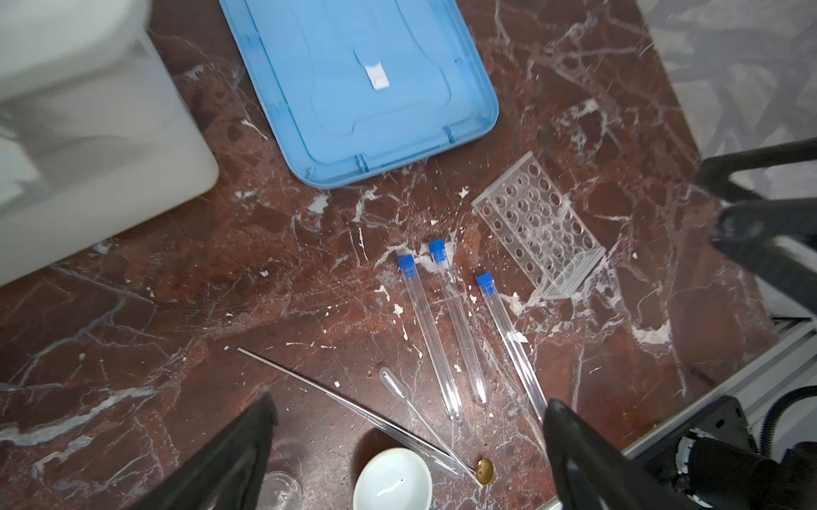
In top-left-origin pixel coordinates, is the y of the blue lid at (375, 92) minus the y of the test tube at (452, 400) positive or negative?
negative
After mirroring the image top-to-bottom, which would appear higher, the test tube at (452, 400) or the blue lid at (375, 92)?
the test tube
